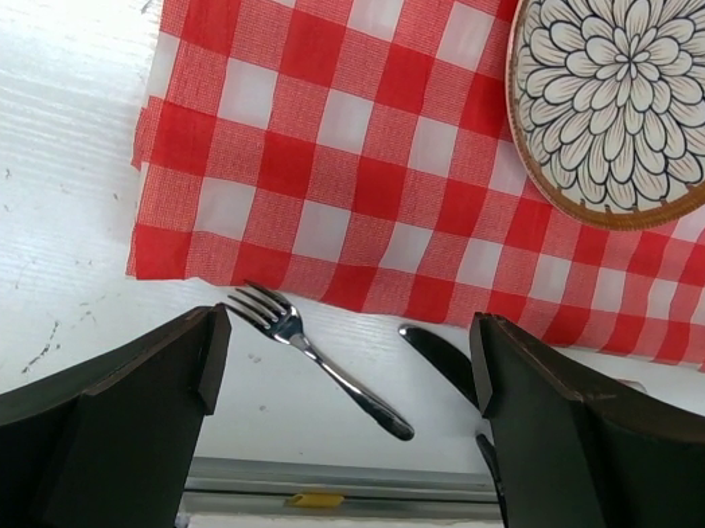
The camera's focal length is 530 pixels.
To bring the knife at (x=452, y=364) toward the fork at (x=267, y=311), should the gripper drag it leftward in the image?
=> Yes
Is less or more of the plate at (x=653, y=62) found on the photo's right half than on its left half?
=> More
If you cut out the knife at (x=452, y=364) and the fork at (x=267, y=311) and pasted them in a row reversing their left-to-right order, which would be leftmost, the knife at (x=452, y=364) or the fork at (x=267, y=311)?
=> The knife
